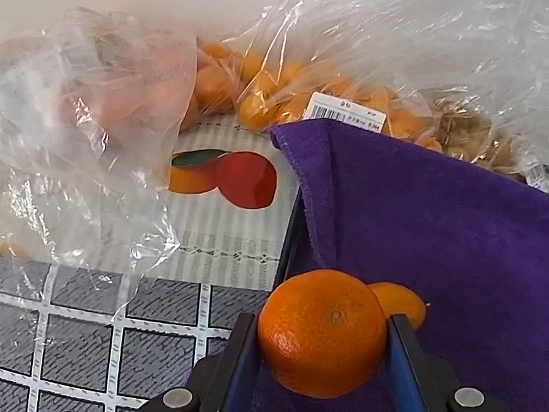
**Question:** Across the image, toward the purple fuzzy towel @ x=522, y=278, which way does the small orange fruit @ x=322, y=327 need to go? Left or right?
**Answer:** Right

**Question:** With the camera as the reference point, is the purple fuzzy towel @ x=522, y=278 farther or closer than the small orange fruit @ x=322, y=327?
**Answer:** Farther

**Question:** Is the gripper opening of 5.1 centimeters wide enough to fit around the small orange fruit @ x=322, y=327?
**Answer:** Yes

